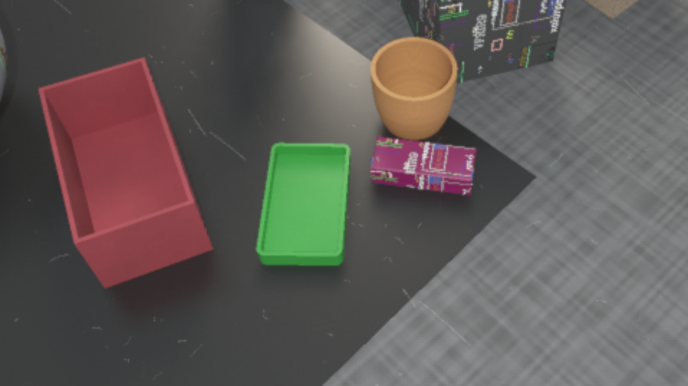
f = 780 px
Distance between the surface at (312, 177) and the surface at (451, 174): 8.2 cm
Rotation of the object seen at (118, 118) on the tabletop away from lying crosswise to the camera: 69 degrees
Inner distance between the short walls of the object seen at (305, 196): 7.1 cm
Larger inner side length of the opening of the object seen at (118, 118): 10.5 cm
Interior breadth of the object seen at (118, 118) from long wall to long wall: 5.4 cm
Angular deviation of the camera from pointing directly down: 35 degrees
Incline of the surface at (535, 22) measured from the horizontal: 90 degrees
